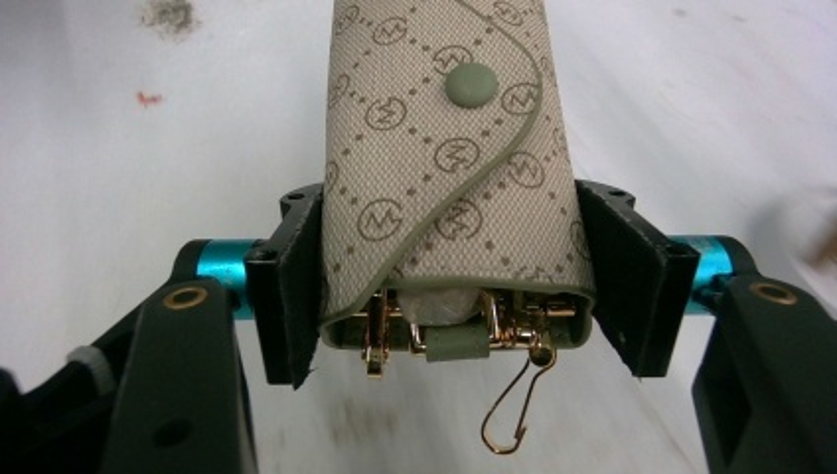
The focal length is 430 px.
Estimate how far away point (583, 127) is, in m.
0.191
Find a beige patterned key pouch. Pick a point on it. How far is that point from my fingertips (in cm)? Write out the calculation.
Where the fingertips would meet: at (451, 261), depth ~ 11.2 cm
Beige patterned key pouch: at (451, 218), depth ~ 8.5 cm
Forward = object depth - fingertip depth = 8.5 - 11.2 = -2.7 cm
Right of the fingertips ~ -0.2 cm
Down from the fingertips ~ -1.0 cm
Total distance = sqrt(forward**2 + right**2 + down**2) = sqrt((-2.7)**2 + (-0.2)**2 + (-1.0)**2) = 2.9 cm
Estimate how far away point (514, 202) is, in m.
0.087
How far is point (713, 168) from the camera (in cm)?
18.4
